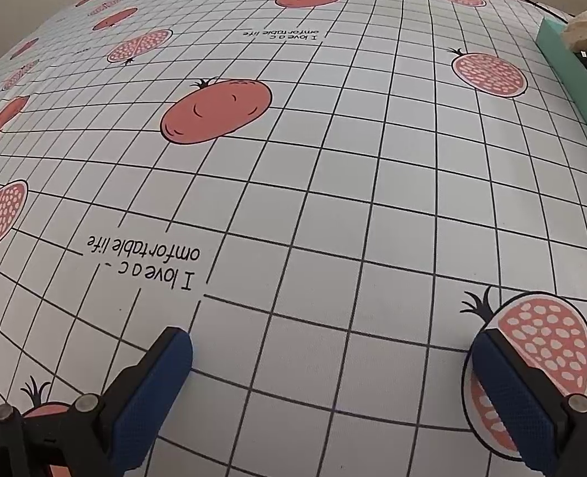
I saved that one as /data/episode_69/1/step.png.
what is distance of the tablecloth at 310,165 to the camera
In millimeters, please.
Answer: roughly 162 millimetres
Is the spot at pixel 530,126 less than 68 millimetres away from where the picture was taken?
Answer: nope
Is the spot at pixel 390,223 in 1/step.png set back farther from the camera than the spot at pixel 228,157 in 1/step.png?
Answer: nope
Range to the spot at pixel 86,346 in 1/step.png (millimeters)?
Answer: roughly 122 millimetres
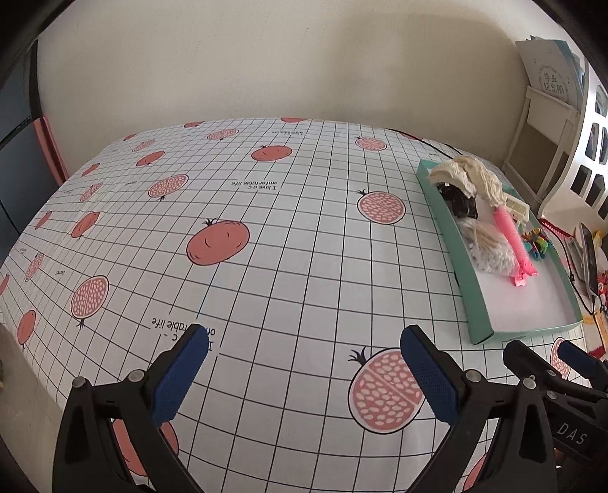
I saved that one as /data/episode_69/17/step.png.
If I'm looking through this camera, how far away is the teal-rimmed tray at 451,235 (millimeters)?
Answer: roughly 225 millimetres
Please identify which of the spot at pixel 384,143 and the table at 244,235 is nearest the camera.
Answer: the table at 244,235
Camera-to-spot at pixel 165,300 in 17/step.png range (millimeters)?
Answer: roughly 192 millimetres
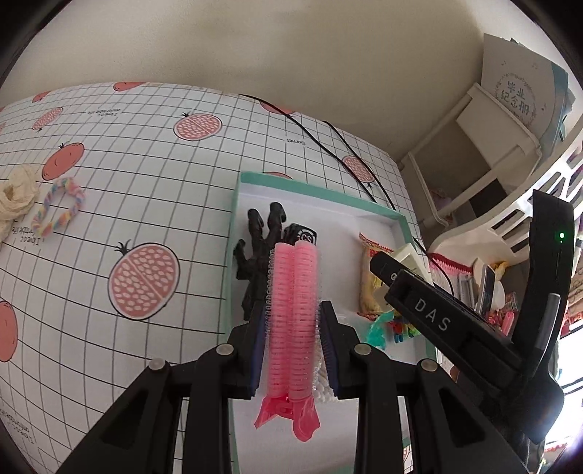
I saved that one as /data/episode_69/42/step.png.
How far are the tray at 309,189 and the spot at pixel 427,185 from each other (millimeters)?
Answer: roughly 484 millimetres
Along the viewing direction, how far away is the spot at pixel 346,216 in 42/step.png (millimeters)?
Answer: roughly 275 millimetres
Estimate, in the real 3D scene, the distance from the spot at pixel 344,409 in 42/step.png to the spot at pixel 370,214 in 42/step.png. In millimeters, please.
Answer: roughly 234 millimetres
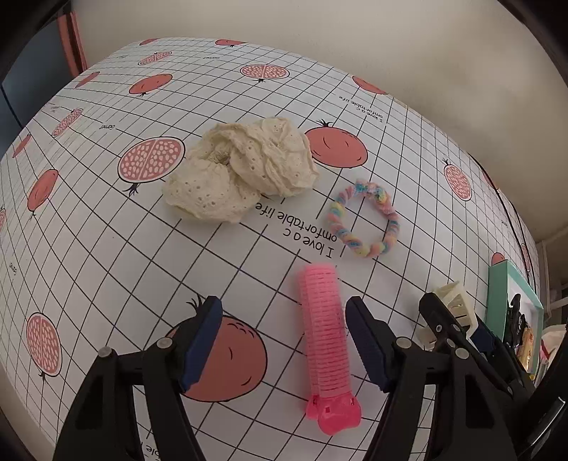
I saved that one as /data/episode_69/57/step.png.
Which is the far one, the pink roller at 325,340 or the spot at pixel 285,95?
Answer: the spot at pixel 285,95
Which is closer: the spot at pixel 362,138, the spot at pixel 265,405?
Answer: the spot at pixel 265,405
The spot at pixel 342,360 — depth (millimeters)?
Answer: roughly 107 millimetres
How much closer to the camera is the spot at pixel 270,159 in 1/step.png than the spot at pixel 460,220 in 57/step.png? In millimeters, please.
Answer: 34 millimetres
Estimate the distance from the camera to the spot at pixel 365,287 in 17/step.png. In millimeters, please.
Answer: roughly 205 millimetres
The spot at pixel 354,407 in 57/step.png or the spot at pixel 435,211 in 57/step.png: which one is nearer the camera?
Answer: the spot at pixel 354,407 in 57/step.png
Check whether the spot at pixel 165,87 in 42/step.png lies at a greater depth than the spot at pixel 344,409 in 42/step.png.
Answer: yep
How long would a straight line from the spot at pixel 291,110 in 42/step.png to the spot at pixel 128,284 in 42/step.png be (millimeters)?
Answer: roughly 367 millimetres
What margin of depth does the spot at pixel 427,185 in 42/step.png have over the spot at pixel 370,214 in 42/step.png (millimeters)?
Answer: roughly 248 millimetres
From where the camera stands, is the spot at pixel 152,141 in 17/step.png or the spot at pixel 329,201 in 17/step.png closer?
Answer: the spot at pixel 329,201 in 17/step.png
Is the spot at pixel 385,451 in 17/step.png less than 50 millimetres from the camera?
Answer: nope
